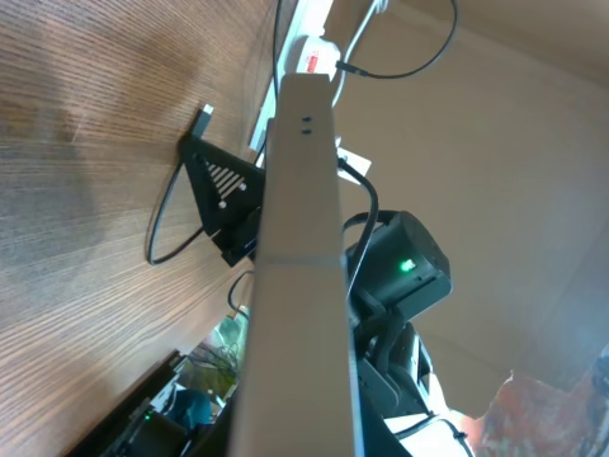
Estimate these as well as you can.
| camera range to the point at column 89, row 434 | 18 in |
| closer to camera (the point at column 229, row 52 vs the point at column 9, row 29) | the point at column 9, row 29 |
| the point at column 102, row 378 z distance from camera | 16 in |
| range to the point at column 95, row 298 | 13 in |
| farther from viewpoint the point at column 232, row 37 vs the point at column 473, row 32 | the point at column 473, row 32 |
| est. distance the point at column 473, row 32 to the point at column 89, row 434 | 37 in |
